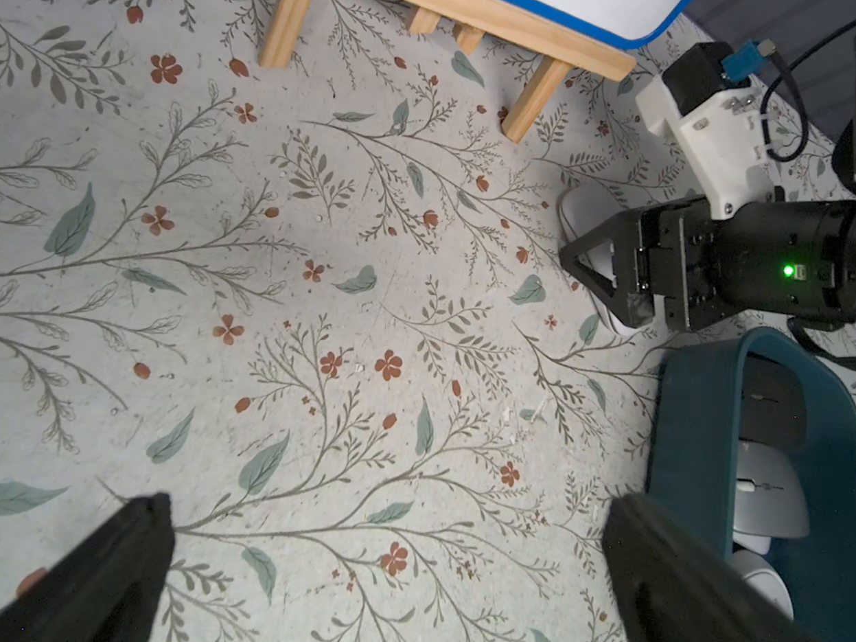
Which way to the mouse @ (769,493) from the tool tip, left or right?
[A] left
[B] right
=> B
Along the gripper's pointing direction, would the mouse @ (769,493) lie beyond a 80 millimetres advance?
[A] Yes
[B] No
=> A
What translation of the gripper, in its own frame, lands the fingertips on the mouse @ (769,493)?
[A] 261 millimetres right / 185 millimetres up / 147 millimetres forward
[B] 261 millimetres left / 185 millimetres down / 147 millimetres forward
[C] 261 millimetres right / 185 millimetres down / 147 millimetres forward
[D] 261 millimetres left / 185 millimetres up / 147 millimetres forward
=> C
